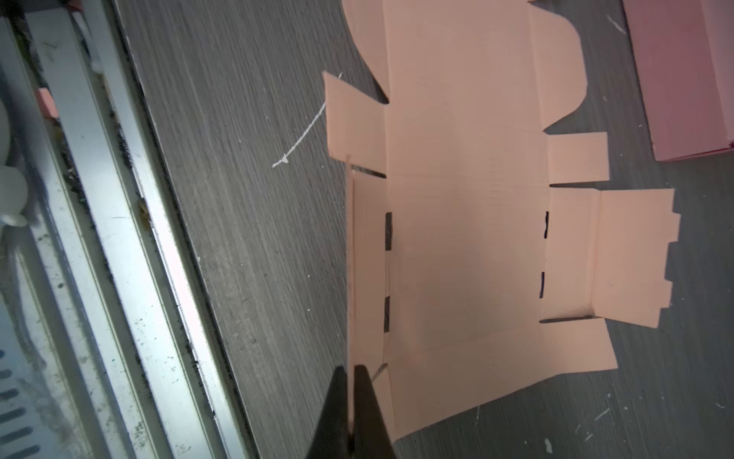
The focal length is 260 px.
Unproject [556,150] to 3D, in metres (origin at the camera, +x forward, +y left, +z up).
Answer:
(0.203, -0.163, 0.060)

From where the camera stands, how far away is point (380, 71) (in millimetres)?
178

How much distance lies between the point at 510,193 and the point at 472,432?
175mm

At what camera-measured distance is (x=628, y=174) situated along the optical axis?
22.3cm

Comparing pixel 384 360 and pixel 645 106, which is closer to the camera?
pixel 384 360

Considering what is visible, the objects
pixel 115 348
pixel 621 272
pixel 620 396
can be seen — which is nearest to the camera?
pixel 115 348

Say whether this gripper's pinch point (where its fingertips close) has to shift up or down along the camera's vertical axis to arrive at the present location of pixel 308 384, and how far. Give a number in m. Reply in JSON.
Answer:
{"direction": "down", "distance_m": 0.048}

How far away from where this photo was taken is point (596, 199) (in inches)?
8.15

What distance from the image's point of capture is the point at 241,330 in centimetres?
17.1

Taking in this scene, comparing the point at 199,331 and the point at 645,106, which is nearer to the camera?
the point at 199,331

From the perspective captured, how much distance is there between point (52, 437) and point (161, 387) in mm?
60

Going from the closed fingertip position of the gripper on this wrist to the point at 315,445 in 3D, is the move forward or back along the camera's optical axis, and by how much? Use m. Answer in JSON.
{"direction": "back", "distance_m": 0.032}

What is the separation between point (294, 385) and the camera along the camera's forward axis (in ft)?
0.577

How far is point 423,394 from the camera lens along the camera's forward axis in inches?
7.26

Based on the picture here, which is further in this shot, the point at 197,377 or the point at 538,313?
the point at 538,313

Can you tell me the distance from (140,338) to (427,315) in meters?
0.187

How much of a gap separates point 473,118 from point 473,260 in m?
0.099

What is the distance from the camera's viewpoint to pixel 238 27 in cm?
17.1

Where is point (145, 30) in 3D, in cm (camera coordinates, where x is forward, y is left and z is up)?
(16.2, 12.9, 11.9)

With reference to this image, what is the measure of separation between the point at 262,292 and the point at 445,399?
15.1 cm

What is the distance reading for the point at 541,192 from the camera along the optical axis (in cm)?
20.3

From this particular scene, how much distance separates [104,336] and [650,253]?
0.374 m

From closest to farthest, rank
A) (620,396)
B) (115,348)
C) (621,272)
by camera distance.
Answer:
(115,348) < (621,272) < (620,396)

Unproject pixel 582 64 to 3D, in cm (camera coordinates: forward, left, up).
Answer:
(21.2, -19.1, 12.8)

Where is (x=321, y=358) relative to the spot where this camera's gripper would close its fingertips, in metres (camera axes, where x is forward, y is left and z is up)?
(0.085, 0.019, -0.032)

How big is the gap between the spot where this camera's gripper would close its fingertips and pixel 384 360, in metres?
0.092

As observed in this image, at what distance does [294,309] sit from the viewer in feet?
0.578
